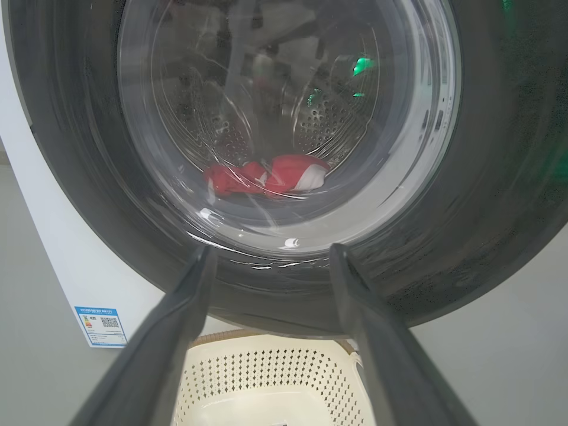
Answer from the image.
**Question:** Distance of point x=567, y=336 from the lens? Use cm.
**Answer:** 57.3 cm

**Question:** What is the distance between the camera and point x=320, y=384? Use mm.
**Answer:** 464 mm

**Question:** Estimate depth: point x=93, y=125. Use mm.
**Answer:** 258 mm

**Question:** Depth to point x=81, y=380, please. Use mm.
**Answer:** 466 mm

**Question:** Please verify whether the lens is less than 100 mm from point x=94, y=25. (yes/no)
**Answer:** no

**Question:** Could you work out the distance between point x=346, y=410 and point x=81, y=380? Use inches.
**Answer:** 17.2 in

